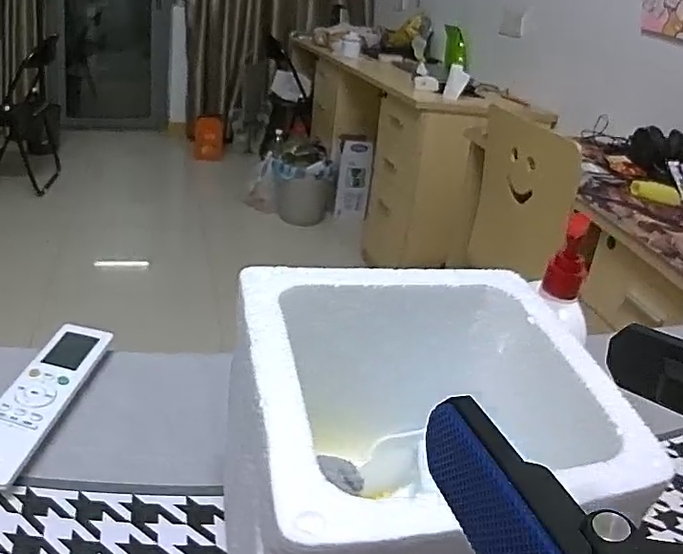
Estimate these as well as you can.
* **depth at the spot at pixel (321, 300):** 31 cm
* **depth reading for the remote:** 37 cm
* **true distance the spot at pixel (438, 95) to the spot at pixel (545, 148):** 85 cm
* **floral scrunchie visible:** no
